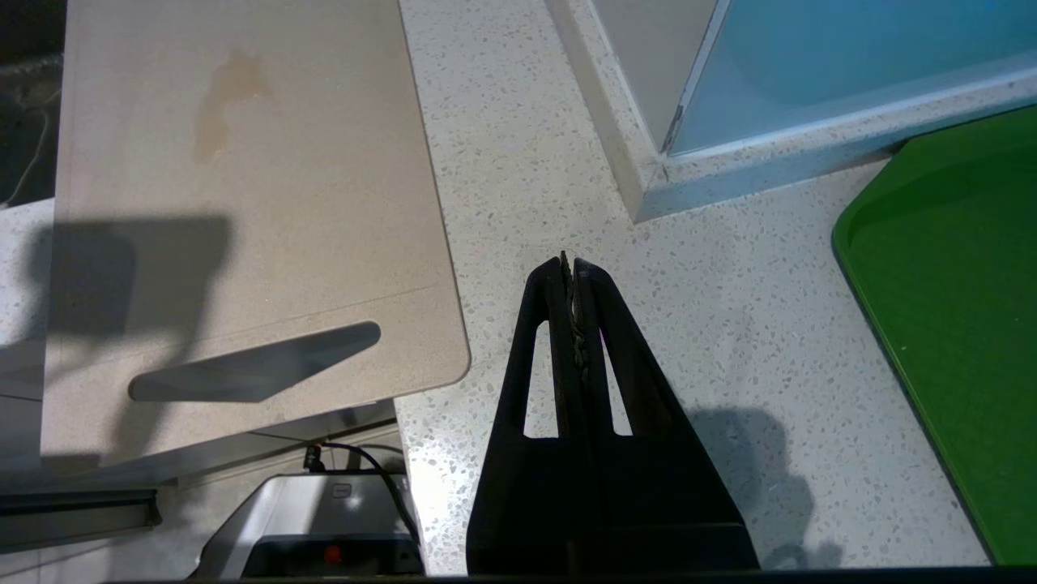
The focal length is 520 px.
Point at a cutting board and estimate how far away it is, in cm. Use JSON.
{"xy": [243, 203], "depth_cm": 35.0}
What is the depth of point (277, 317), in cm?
32.1
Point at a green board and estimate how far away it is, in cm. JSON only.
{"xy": [955, 324], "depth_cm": 30.4}
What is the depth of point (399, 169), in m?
0.354
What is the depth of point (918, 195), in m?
0.321
